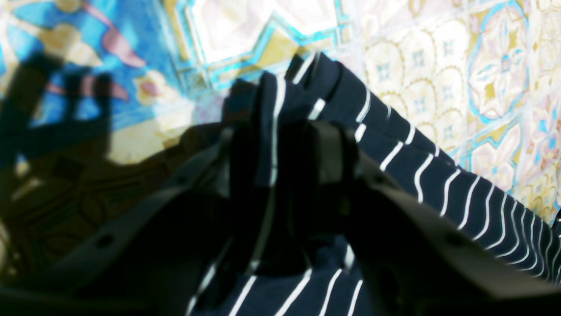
Is point (171, 106) at less than 0.049 meters from the camera?
(A) Yes
(B) No
Answer:
B
Is point (246, 44) at less than 0.07 meters from the camera?
(A) Yes
(B) No
Answer:
B
Is point (529, 33) at less than 0.16 meters from the camera?
(A) No
(B) Yes
Answer:
A
